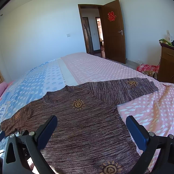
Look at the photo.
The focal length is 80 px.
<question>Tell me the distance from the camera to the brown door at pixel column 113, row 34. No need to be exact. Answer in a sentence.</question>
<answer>The camera sees the brown door at pixel column 113, row 34 at a depth of 80 inches.</answer>
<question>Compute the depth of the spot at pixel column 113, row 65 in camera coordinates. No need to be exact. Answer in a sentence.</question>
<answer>The spot at pixel column 113, row 65 is at a depth of 23 inches.</answer>
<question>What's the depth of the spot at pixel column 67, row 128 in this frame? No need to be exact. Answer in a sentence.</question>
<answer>Looking through the camera, the spot at pixel column 67, row 128 is about 9 inches away.</answer>
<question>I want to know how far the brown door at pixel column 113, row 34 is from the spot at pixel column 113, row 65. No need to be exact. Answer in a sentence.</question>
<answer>In the real scene, the brown door at pixel column 113, row 34 and the spot at pixel column 113, row 65 are separated by 83 inches, point to point.</answer>
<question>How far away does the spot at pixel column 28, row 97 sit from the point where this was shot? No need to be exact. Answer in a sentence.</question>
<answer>In camera coordinates, the spot at pixel column 28, row 97 has a depth of 18 inches.</answer>
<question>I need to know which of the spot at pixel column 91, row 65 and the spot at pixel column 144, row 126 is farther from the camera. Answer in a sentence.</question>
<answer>Of the spot at pixel column 91, row 65 and the spot at pixel column 144, row 126, the one farther from the camera is the spot at pixel column 91, row 65.</answer>
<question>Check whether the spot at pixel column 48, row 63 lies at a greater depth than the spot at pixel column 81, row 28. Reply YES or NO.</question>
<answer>NO</answer>
